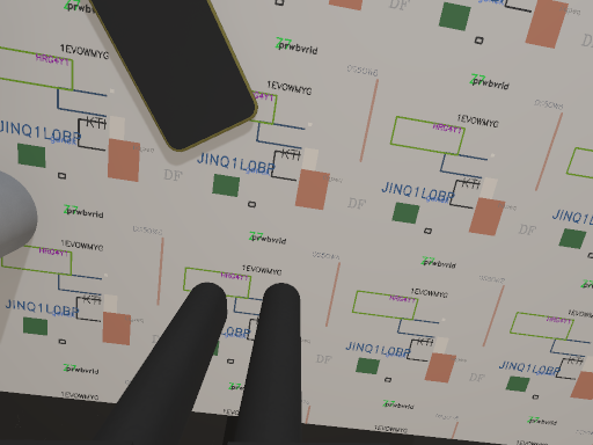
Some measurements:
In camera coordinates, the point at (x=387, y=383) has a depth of 37 cm.
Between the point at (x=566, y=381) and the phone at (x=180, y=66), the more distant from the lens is the point at (x=566, y=381).
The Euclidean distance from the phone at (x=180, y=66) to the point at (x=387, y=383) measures 33 cm.
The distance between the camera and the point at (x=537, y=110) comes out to 30 cm.
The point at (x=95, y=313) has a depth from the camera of 33 cm.
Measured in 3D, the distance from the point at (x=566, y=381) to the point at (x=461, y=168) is 25 cm.
